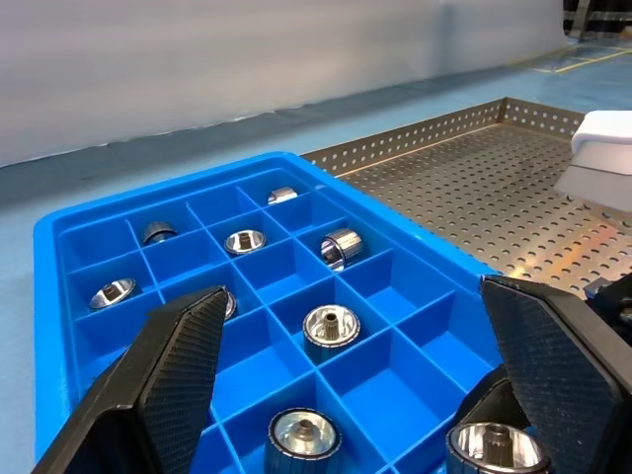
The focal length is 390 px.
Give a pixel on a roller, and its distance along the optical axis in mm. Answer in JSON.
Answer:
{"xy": [331, 325], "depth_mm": 229}

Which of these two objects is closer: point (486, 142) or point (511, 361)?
point (511, 361)

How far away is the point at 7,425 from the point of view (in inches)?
8.80

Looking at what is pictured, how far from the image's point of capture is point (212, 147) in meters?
0.580

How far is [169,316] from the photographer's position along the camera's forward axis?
79 mm

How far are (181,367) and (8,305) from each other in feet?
1.046

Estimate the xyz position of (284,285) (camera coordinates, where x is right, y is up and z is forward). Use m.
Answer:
(-0.024, -0.035, 0.296)

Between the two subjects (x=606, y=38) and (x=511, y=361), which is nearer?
(x=511, y=361)

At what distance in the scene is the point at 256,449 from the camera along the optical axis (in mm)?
192

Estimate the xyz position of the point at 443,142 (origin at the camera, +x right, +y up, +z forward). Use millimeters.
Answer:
(180, 138, 549)

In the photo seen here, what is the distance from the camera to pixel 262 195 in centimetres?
38.5

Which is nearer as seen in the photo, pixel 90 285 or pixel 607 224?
pixel 90 285

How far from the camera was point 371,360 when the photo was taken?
0.217 meters

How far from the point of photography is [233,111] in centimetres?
69.2

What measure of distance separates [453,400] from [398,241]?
112 millimetres

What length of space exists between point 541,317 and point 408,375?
150mm

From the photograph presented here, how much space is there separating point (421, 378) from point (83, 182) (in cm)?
48.0

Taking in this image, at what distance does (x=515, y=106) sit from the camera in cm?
59.2
